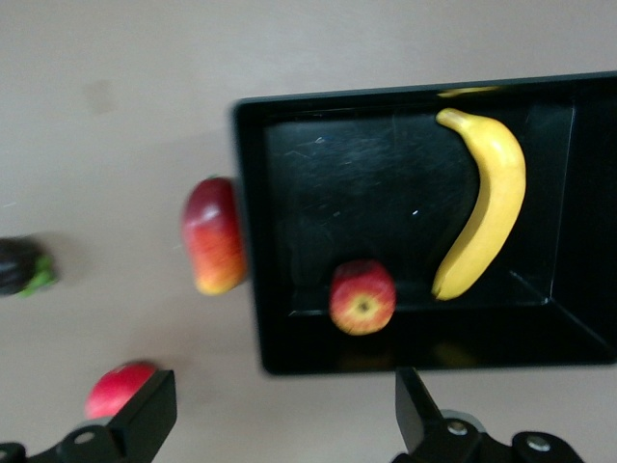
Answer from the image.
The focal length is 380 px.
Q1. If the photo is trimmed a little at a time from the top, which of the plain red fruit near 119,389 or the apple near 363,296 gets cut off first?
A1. The apple.

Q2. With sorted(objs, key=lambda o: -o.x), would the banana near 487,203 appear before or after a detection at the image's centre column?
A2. Before.

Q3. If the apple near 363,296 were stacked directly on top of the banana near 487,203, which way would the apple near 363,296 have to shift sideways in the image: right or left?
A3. Right.

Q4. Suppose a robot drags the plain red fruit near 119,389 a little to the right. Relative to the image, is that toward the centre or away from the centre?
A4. Toward the centre.

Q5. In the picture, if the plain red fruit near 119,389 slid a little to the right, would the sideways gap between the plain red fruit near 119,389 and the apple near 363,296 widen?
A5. No.

